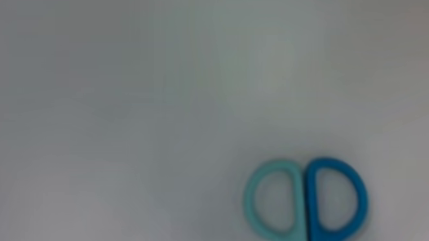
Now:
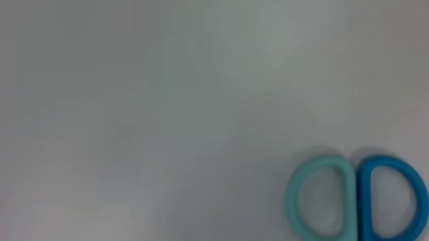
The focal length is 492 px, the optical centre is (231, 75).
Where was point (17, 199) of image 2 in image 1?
[8, 213]
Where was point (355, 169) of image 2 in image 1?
[302, 171]
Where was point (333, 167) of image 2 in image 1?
[284, 170]
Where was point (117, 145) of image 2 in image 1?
[94, 160]
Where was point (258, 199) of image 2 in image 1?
[219, 202]
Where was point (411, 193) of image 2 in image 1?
[352, 190]
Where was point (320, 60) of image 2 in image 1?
[269, 78]
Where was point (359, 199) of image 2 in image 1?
[307, 198]
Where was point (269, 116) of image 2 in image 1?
[227, 128]
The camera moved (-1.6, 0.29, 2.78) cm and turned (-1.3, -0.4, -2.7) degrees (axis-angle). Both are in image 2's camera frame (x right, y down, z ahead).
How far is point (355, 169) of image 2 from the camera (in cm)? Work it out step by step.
Match in image 1: (302, 171)
Lens distortion: small
Corrected for the turn = (302, 171) rotated by (1.3, 0.4, 2.7) degrees = (301, 163)
Disparity in x = 301 - 355 = -54 px
Pixels from centre = 301 - 231 = 70 px
Depth = (focal length * move right - pixels from centre * move ahead) / disparity = (492 * (-1.6) - 70 * 2.78) / (-54) = (-787.2 - 194.6) / (-54) = -981.8 / (-54) = 18.2 cm
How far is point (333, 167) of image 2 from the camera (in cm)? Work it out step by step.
Match in image 1: (284, 170)
Lens distortion: small
Corrected for the turn = (284, 170) rotated by (1.3, 0.4, 2.7) degrees = (283, 161)
Disparity in x = 283 - 333 = -50 px
Pixels from centre = 283 - 231 = 52 px
Depth = (focal length * move right - pixels from centre * move ahead) / disparity = (492 * (-1.6) - 52 * 2.78) / (-50) = (-787.2 - 144.56) / (-50) = -931.76 / (-50) = 18.6 cm
